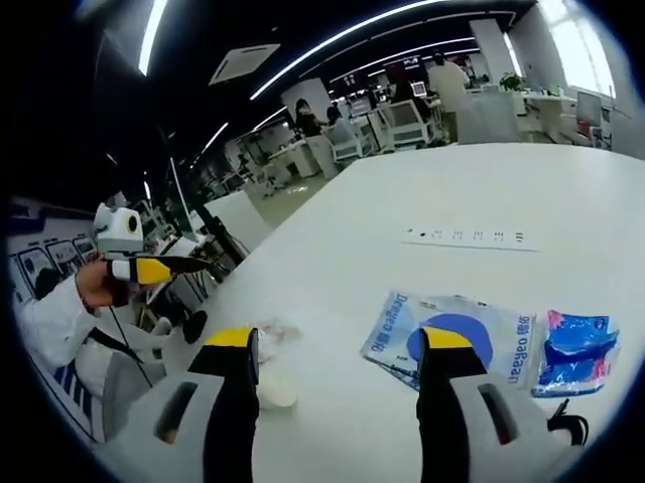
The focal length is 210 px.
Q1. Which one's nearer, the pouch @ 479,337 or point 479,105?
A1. The pouch @ 479,337.

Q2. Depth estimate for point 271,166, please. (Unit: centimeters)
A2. About 481.1 cm.

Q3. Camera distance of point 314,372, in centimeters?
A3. About 25.7 cm.

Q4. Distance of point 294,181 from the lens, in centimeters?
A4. About 464.0 cm.

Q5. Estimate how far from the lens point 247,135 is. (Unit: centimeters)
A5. About 486.9 cm.

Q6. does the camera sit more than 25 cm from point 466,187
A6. Yep.

